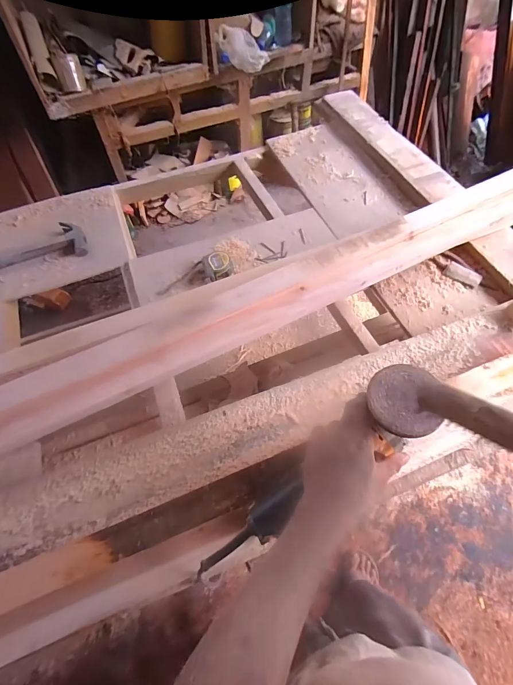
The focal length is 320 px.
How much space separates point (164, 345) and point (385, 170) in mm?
827

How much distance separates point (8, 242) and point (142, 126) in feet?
4.218

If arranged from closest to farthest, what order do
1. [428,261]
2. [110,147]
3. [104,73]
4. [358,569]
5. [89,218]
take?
1. [428,261]
2. [89,218]
3. [358,569]
4. [104,73]
5. [110,147]

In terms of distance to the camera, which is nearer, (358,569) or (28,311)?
(358,569)

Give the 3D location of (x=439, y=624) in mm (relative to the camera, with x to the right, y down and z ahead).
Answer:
(599, 923, 1047)

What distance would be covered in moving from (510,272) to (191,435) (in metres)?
0.759

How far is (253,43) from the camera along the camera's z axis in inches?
58.12

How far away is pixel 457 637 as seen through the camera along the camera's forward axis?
1.022 m

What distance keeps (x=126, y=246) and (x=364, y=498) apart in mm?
803

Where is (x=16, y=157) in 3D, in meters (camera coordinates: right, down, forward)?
(-1.250, -0.962, 1.665)

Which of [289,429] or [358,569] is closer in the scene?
[289,429]

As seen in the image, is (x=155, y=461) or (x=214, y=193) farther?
(x=214, y=193)

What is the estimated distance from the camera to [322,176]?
953mm

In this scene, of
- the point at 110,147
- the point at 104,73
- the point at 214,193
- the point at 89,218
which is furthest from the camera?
the point at 214,193

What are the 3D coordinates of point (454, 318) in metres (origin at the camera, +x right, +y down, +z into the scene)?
(0.431, -0.053, 0.694)

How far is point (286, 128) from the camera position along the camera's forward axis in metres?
2.044

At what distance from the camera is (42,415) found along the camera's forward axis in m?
0.548

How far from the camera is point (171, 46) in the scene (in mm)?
1465

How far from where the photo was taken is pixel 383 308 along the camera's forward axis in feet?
2.359

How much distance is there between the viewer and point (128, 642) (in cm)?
107.8

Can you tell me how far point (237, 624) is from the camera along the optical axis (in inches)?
10.57

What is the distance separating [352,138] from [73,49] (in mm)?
1337

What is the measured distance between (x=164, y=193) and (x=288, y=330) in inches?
51.57
